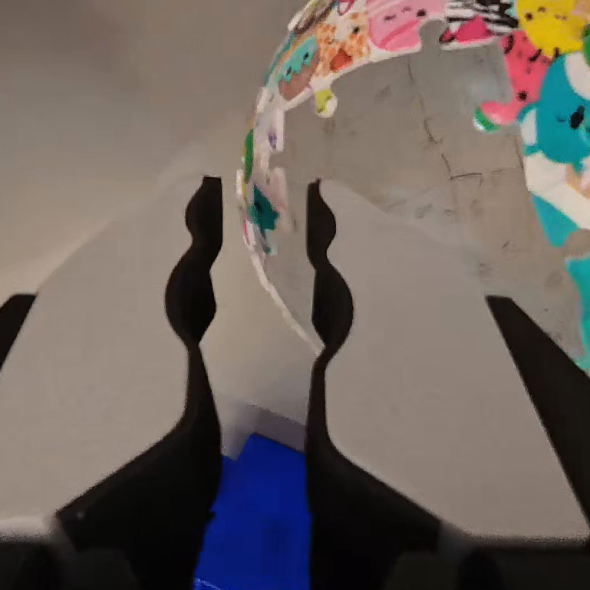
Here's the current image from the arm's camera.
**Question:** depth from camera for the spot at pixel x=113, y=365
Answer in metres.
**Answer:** The camera is separated from the spot at pixel x=113, y=365 by 0.081 m.

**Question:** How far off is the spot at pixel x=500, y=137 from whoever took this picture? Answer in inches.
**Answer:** The spot at pixel x=500, y=137 has a depth from the camera of 4.2 in.

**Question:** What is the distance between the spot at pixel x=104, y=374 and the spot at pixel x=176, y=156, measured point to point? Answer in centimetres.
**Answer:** A straight line from the spot at pixel x=104, y=374 to the spot at pixel x=176, y=156 would be 22.0 cm long.

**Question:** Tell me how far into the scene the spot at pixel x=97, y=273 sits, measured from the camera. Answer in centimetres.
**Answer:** Along the camera's viewing axis, the spot at pixel x=97, y=273 is 9.6 cm out.

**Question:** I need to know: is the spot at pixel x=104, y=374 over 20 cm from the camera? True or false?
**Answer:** false

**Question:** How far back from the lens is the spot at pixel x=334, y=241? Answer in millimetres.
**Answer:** The distance between the lens and the spot at pixel x=334, y=241 is 105 mm.

